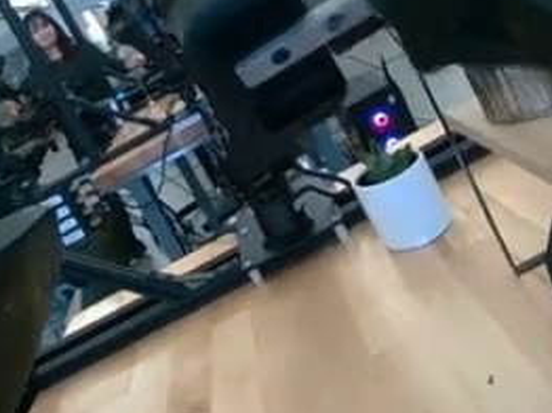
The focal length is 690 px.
From this vantage point, how far off is the green plant @ 384,161 (millimeters)? Answer in JSON. -> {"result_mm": 668}
What is the depth value of the small white pot @ 403,203 (millimeters)? Answer in JSON. -> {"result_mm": 642}
To grasp the small white pot @ 403,203, what opening width is needed (millimeters)? Answer in JSON. -> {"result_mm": 72}
